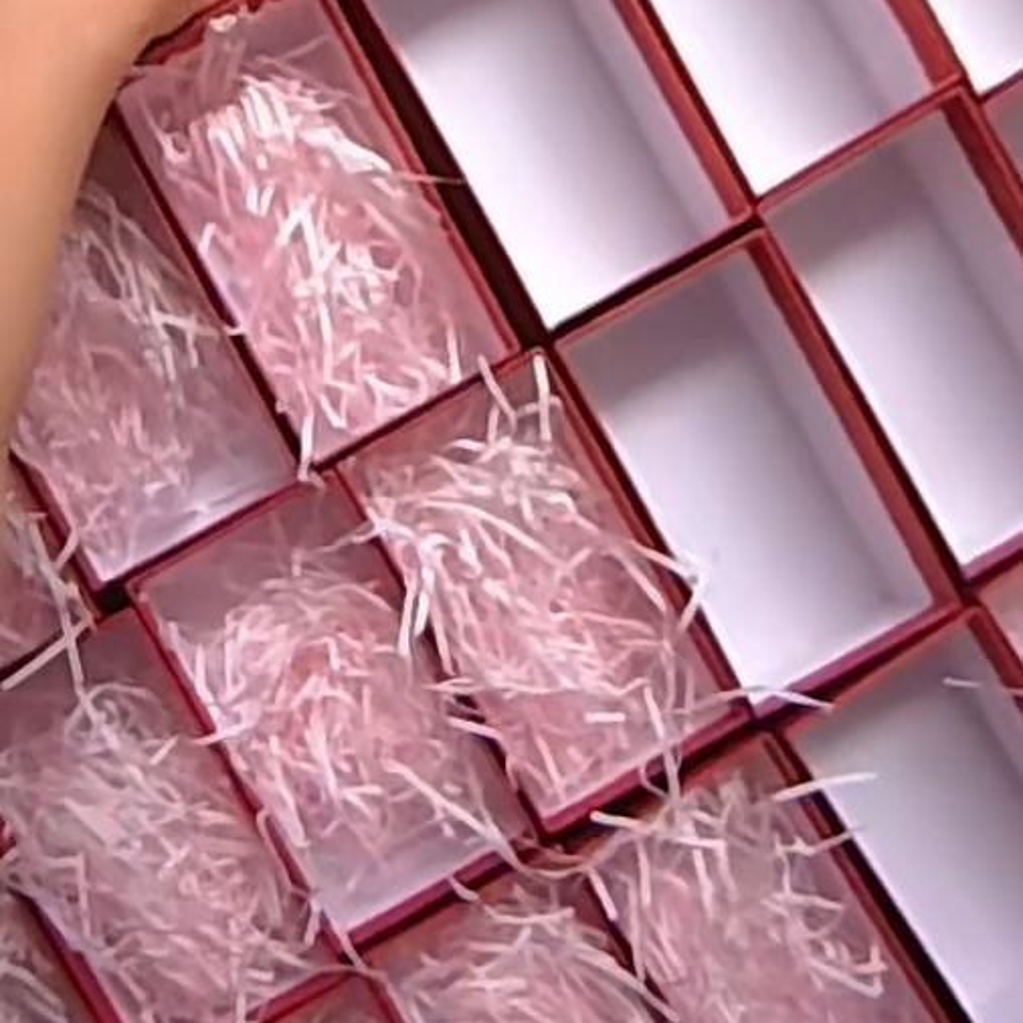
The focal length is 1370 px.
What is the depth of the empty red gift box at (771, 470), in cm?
53.0
